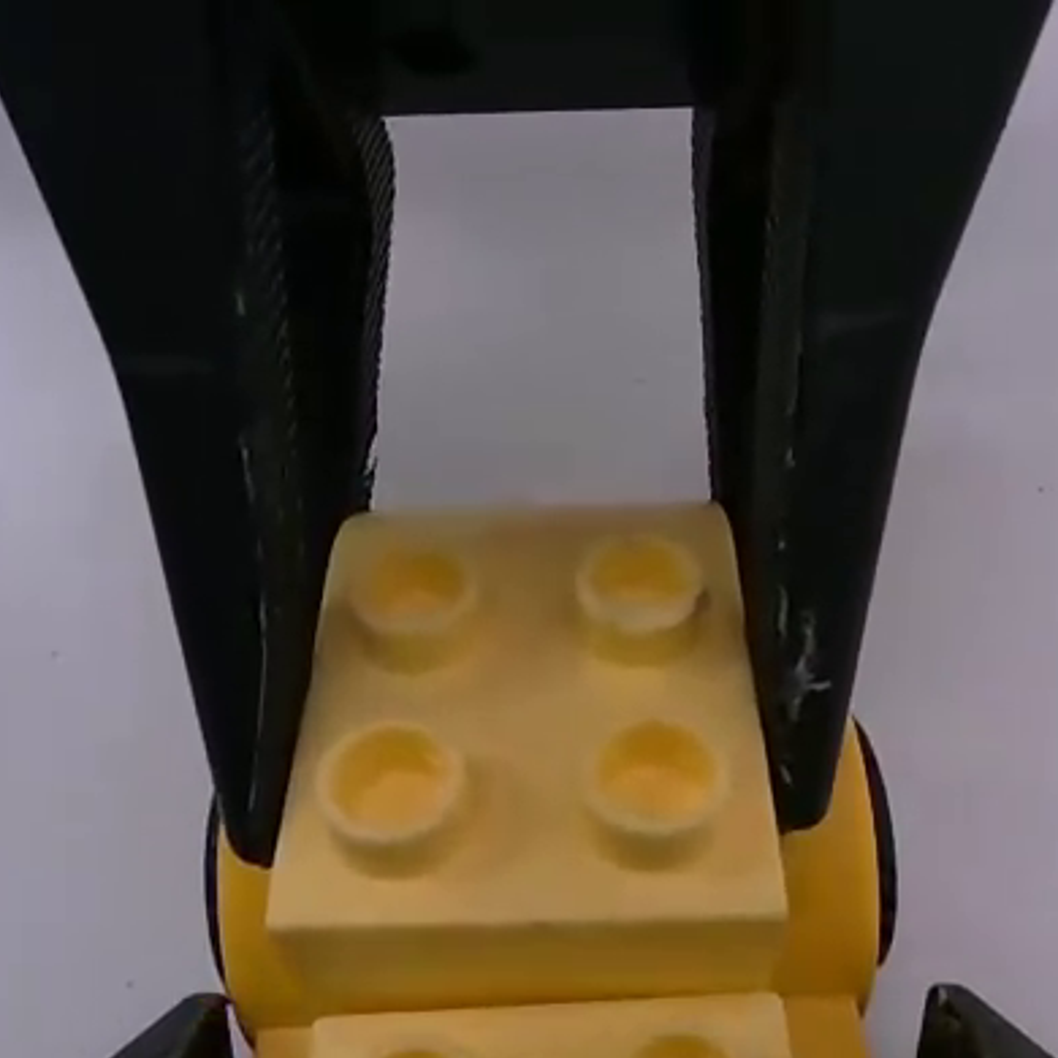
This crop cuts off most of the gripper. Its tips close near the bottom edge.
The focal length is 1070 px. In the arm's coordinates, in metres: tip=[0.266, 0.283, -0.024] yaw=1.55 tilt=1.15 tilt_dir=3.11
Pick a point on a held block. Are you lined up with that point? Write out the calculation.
Held block: pixel (519, 815)
Going straight down, the gripper lands at: (583, 1053)
Offset right in the image ≈ -0.004 m
Offset up in the image ≈ 0.004 m
Image right, in the arm's axes = (cos(yaw), sin(yaw)) = (cos(1.55), sin(1.55)) = (0.021, 1.000)
Image up, in the arm's axes = (-sin(yaw), cos(yaw)) = (-1.000, 0.021)
Move = offset right × image right + offset up × image up = -0.004 × (0.021, 1.000) + 0.004 × (-1.000, 0.021) = (-0.004, -0.004) m
Goal = tip + move = (0.266, 0.283) + (-0.004, -0.004) = (0.262, 0.279) m
Distance to move = √((-0.004)² + (-0.004)²) = 0.006 m
Lined up (within 0.02 m)? 0.006 < 0.02, so yes
